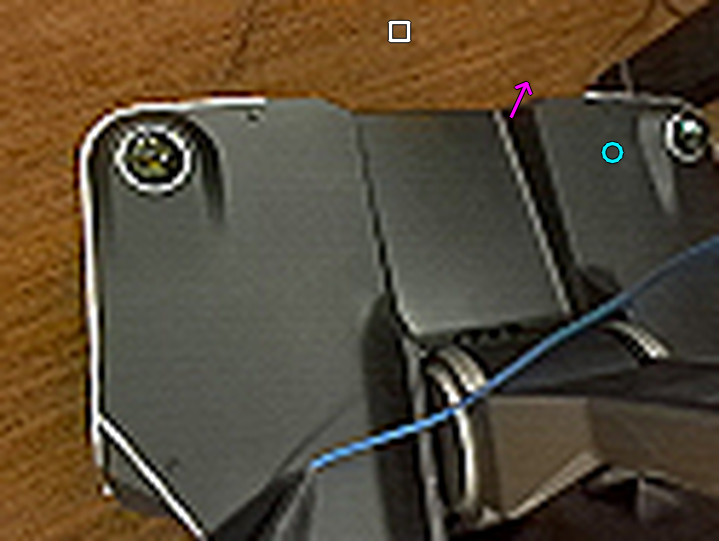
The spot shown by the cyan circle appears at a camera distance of 53.9cm.
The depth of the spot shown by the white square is 80.2cm.
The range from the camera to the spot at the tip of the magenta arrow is 83.7cm.
